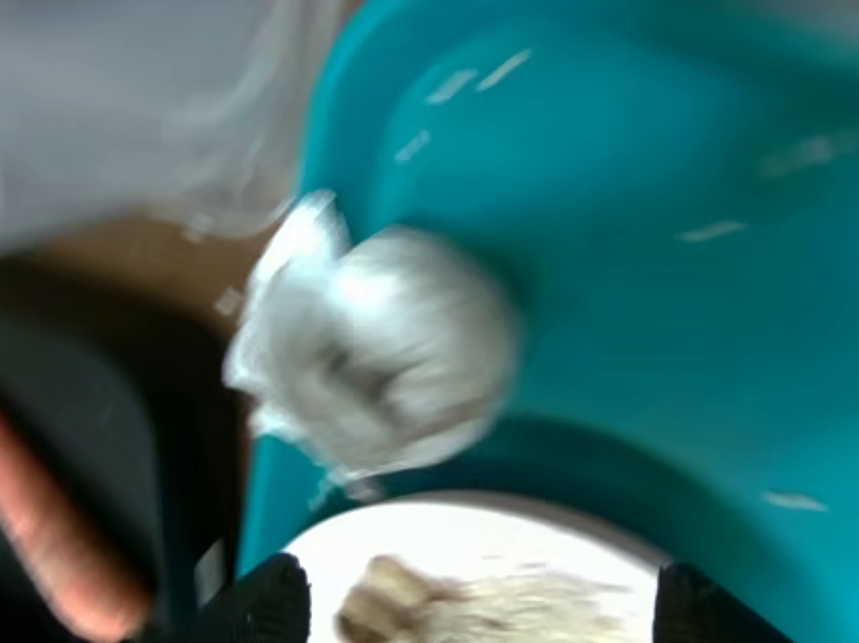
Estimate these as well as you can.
the orange carrot seen at (x=96, y=598) lateral offset from jaws: 146mm left
viewer distance to the orange carrot seen at (x=96, y=598): 243mm
Up/down (gripper camera) from the gripper axis to the orange carrot seen at (x=96, y=598): down
